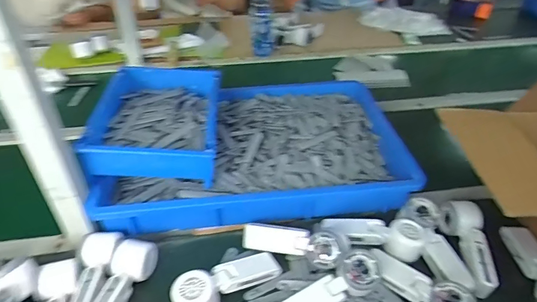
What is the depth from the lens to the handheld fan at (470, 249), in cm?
65.6
